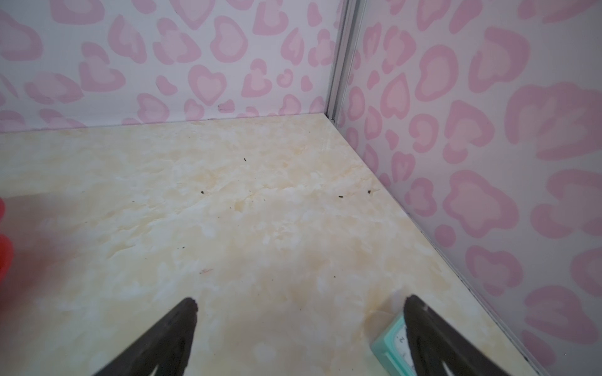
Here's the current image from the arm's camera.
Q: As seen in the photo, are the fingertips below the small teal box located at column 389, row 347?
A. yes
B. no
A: B. no
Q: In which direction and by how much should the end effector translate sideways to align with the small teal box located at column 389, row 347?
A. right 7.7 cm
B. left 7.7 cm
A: A. right 7.7 cm
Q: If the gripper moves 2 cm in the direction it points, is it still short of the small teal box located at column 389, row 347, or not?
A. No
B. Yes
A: B. Yes
